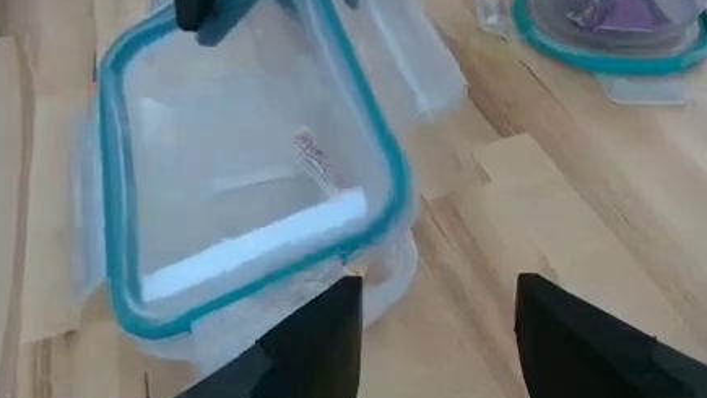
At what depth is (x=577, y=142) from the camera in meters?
0.34

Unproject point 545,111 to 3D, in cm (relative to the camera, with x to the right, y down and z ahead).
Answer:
(13.4, -6.1, 36.0)

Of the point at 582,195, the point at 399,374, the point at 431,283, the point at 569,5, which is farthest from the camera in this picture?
the point at 569,5

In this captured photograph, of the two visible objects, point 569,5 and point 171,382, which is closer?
point 171,382

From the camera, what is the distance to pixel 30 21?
472 millimetres

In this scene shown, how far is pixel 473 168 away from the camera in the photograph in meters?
0.33

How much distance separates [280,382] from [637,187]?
307mm

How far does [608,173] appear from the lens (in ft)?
1.04

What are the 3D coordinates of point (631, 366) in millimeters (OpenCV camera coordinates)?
(35, 21, 64)

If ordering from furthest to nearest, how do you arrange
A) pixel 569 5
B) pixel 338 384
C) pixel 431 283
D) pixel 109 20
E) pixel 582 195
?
pixel 109 20
pixel 569 5
pixel 582 195
pixel 431 283
pixel 338 384

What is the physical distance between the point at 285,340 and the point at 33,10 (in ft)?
1.72

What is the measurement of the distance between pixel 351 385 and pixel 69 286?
0.25m

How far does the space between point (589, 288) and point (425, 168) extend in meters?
0.12

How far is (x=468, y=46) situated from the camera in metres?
0.41

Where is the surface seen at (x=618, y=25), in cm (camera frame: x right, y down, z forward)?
(19.3, -12.6, 37.1)

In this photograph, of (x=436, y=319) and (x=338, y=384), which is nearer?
(x=338, y=384)

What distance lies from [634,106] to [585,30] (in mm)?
70

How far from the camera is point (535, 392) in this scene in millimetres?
91

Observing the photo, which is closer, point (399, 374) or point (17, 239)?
point (399, 374)

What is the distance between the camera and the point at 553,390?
8.4 centimetres

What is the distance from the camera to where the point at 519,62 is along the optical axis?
398mm

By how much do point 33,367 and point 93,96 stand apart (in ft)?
0.70

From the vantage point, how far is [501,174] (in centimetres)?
32.3
